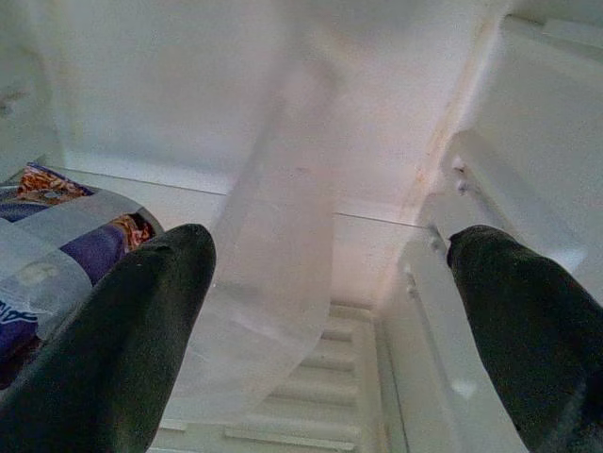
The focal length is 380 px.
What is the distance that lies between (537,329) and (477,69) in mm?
263

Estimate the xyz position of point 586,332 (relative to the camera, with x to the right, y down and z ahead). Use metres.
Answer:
(0.045, 0.017, 0.060)

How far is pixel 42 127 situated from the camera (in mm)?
289

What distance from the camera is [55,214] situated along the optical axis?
201 mm

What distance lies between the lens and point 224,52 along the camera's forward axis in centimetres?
27.3

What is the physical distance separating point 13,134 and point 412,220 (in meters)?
0.32

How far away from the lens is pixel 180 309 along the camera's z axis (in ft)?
0.26

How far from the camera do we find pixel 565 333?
0.06m

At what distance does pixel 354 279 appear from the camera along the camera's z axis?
38.4cm

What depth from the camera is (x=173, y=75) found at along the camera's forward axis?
0.28 m

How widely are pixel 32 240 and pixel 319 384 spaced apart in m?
0.26

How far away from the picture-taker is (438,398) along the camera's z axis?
0.907 feet

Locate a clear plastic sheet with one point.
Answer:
[272,246]

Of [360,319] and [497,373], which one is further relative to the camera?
[360,319]

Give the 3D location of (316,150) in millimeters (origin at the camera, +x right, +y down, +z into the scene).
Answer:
(11, -59, 310)

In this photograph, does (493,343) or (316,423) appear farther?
(316,423)

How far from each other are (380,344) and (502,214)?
0.637 feet
